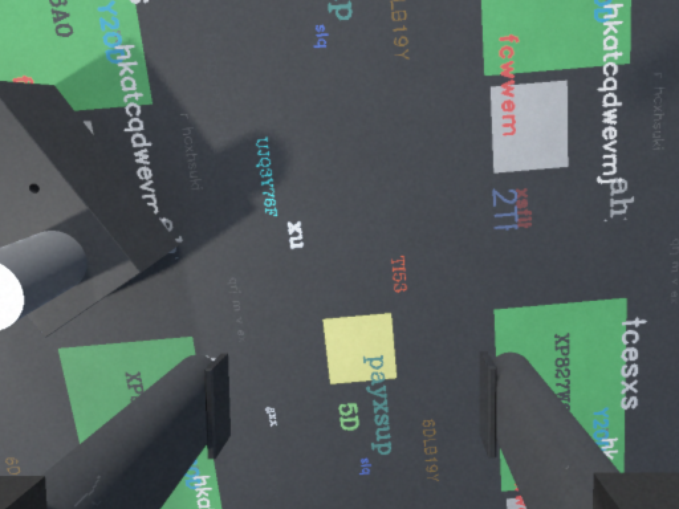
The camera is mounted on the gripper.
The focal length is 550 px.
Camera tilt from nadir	15°
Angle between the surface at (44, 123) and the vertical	0°
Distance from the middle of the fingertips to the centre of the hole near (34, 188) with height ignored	7 inches
